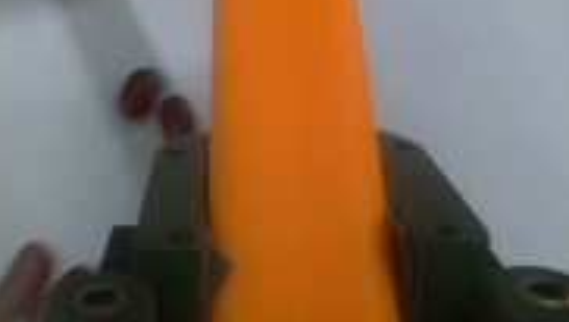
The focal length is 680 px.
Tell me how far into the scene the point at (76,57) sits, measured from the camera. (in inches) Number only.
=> 6.5
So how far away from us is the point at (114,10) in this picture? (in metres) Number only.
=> 0.177
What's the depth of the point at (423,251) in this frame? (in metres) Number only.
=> 0.077
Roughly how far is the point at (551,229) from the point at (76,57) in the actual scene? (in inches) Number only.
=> 5.0
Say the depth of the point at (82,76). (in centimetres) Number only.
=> 16.3
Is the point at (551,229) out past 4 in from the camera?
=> yes
